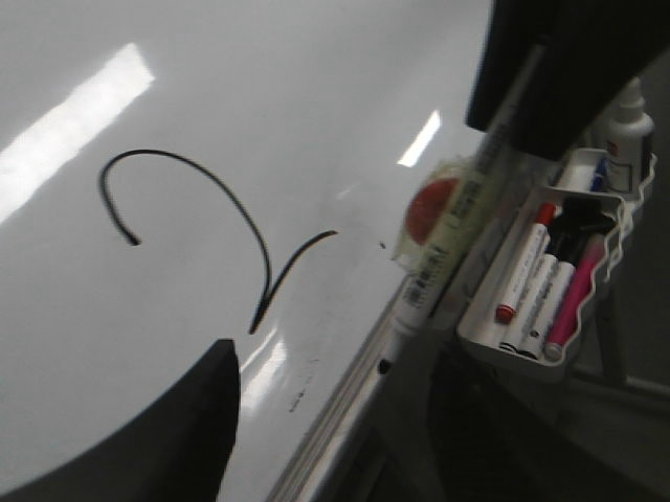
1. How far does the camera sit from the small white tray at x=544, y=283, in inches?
I'd say 17in.
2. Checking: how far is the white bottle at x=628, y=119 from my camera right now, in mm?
Somewhere near 502mm.
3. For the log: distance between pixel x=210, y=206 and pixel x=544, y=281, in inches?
Approximately 12in.
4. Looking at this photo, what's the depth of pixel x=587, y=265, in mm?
I'd say 437mm.
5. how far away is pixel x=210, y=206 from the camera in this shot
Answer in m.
Estimated at 0.27m.
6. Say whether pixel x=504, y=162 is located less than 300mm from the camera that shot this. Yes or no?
yes
